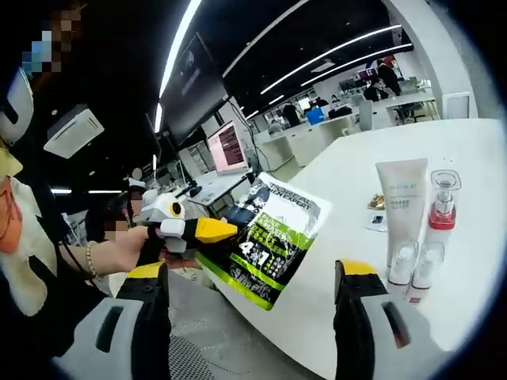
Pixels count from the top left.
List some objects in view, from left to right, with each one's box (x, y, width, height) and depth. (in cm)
1. large black screen: [160, 34, 67, 112], 60.5 cm
2. computer monitor: [208, 121, 40, 54], 82.5 cm
3. blue box: [307, 108, 18, 17], 255.3 cm
4. computer monitor: [339, 78, 17, 14], 406.0 cm
5. computer monitor: [357, 67, 20, 13], 298.3 cm
6. small gold packet: [368, 194, 17, 16], 33.2 cm

